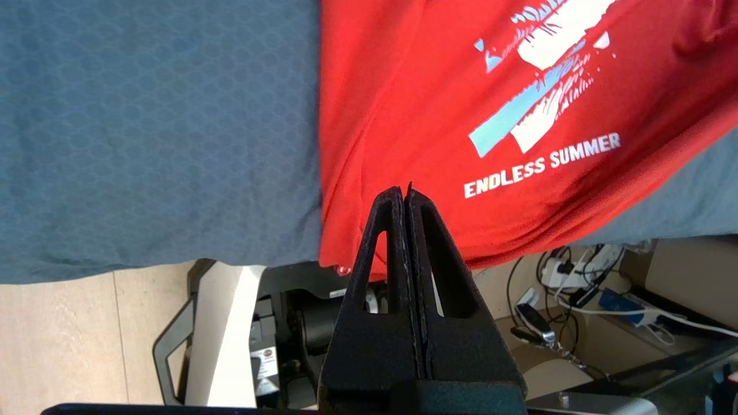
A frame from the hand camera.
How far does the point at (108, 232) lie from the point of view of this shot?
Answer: 19.2 cm
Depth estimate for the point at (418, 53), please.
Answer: 20.4 cm
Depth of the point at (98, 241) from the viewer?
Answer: 19.4 cm
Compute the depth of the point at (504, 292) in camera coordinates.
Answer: 117.0 cm
